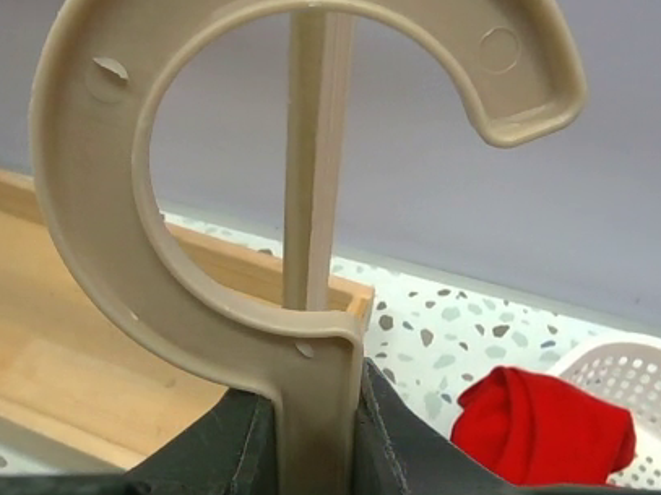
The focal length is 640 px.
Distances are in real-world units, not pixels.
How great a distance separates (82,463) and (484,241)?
0.431 metres

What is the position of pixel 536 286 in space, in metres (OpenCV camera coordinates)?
(0.218, 0.042, 0.677)

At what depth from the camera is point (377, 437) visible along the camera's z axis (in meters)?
0.094

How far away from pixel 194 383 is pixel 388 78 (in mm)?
318

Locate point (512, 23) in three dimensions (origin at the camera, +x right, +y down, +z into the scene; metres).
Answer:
(0.024, -0.030, 0.087)

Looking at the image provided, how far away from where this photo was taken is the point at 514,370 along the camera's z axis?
409 millimetres

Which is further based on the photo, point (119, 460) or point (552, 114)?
point (119, 460)

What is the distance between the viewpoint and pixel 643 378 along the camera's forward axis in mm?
520

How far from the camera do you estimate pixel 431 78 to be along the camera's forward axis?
56.5 cm

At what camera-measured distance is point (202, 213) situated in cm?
73.2

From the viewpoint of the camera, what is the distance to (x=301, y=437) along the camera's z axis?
0.112 metres

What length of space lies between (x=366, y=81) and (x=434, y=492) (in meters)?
0.543

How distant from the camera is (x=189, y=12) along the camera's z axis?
8.4cm

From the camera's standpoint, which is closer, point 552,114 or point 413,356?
point 552,114

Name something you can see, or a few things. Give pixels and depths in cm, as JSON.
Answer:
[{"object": "hook", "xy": [90, 172], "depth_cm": 9.1}, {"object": "red garment", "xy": [546, 422], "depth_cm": 36.6}]

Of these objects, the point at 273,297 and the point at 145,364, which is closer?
the point at 145,364

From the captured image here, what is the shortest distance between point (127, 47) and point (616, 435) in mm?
366

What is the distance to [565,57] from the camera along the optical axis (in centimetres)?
8.9
